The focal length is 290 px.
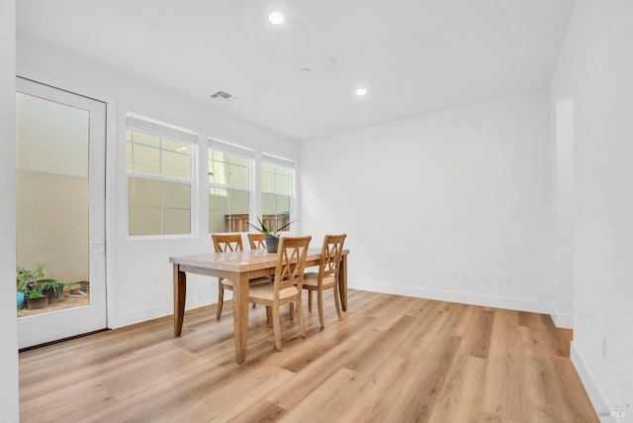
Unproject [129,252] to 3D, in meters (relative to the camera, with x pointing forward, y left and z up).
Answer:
(3.15, 2.00, -0.43)

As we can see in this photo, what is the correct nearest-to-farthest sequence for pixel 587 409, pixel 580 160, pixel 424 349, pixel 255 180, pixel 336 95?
pixel 587 409 → pixel 580 160 → pixel 424 349 → pixel 336 95 → pixel 255 180

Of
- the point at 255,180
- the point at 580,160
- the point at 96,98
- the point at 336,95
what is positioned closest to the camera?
the point at 580,160

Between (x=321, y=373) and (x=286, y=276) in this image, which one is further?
(x=286, y=276)

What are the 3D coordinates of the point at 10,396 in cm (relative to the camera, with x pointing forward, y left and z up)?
(101, 105, -63)

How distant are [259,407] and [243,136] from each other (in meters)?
3.69

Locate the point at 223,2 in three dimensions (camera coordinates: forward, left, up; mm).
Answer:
(2102, 667, 1489)

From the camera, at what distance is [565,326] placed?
2959 mm

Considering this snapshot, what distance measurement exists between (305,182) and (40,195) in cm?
373

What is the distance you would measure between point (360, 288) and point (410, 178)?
1914mm

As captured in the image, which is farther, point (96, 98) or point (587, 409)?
point (96, 98)

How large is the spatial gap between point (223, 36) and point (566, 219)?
3699 millimetres

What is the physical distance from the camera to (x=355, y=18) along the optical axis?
88.9 inches

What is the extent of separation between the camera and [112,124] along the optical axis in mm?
3057

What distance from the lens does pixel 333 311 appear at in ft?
11.8

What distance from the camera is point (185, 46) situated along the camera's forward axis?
261cm

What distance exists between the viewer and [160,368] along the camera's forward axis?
2.19 metres

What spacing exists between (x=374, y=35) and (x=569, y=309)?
10.7 ft

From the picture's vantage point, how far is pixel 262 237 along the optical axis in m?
4.06

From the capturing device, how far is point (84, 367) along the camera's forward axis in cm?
220

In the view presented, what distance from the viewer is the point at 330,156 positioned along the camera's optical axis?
17.3ft

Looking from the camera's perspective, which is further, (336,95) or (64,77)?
(336,95)

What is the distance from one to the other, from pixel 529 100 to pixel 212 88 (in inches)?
150
